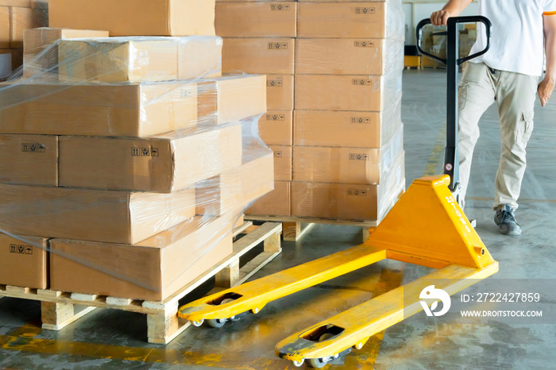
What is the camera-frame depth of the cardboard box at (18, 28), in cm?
296.7
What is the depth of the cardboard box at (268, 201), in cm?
408.6
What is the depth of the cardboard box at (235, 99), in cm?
310.9
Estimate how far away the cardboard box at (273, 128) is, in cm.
399.0
